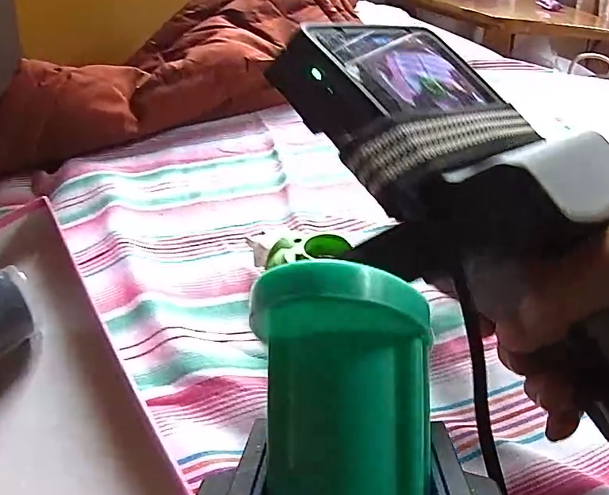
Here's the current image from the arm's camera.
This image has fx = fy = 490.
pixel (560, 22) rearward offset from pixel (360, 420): 0.859 m
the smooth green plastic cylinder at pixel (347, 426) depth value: 0.088 m
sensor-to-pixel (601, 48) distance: 1.061 m
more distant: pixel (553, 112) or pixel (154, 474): Pixel (553, 112)
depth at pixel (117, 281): 0.285 m
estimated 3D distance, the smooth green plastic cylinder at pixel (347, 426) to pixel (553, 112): 0.550 m
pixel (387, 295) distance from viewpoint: 0.092 m
